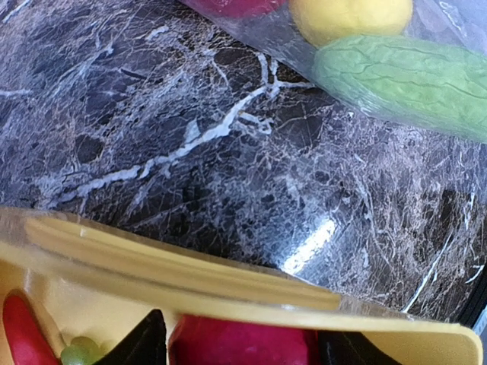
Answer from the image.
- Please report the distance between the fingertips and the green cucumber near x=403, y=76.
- 12 centimeters
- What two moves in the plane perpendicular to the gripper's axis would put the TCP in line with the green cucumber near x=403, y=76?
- 7 centimeters right, 9 centimeters up
